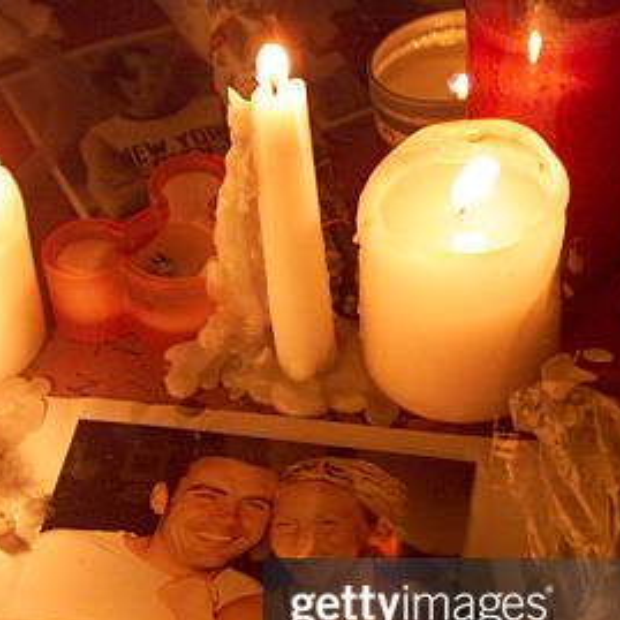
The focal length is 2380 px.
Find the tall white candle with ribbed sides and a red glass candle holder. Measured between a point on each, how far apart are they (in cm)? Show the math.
Tall white candle with ribbed sides: pixel (291, 220), depth: about 77.8 cm
Red glass candle holder: pixel (139, 261), depth: about 85.4 cm
Gap in the image plane: about 5.0 cm
Depth gap = 85.4 - 77.8 = 7.6 cm
Total distance = sqrt(gap in the image plane^2 + depth gap^2) = sqrt(5.0^2 + 7.6^2) = 9.1 cm
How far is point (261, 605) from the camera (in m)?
0.767
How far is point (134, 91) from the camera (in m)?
0.938
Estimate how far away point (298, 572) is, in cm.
77.0
